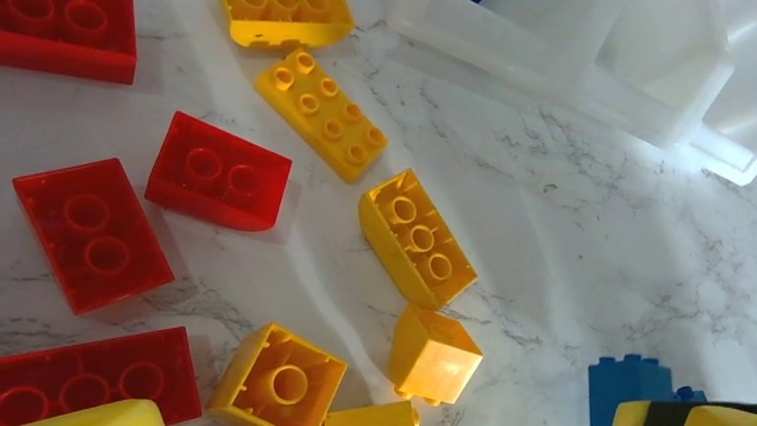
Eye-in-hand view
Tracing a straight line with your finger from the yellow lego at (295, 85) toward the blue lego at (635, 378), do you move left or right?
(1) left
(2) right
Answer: 2
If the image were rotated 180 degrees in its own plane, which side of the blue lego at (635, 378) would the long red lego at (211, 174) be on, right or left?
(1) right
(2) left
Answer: 1
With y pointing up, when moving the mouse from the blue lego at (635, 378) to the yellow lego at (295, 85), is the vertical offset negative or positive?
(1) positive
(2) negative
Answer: 1
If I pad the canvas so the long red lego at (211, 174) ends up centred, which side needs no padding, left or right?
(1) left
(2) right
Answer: 2
